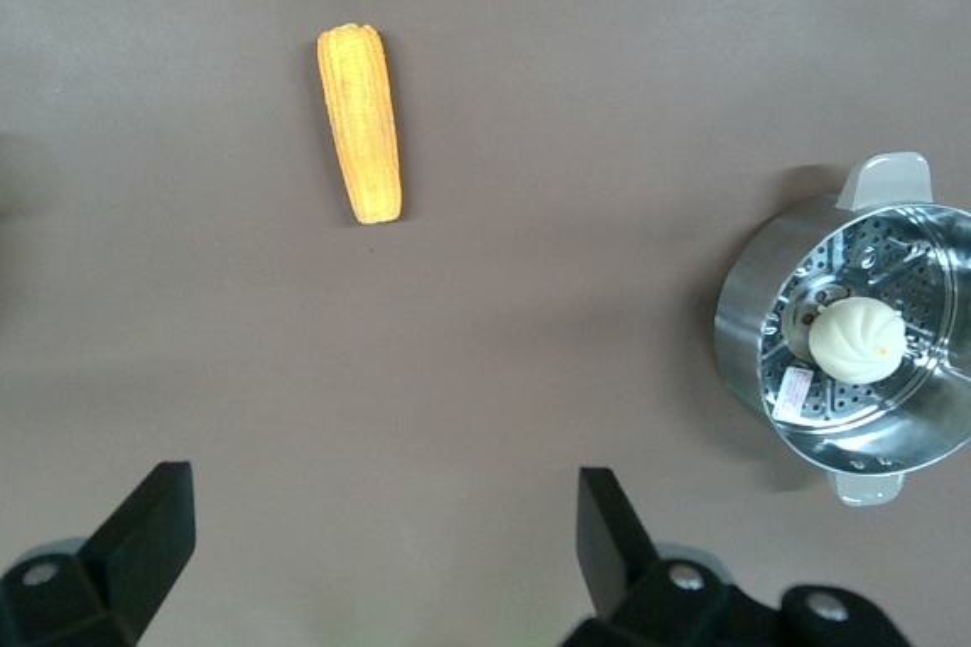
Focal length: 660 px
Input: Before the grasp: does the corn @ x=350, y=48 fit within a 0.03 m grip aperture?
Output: No.
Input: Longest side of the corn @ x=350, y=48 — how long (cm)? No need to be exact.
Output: Approx. 15 cm.
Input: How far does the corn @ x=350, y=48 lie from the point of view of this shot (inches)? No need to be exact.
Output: Approx. 19 in.
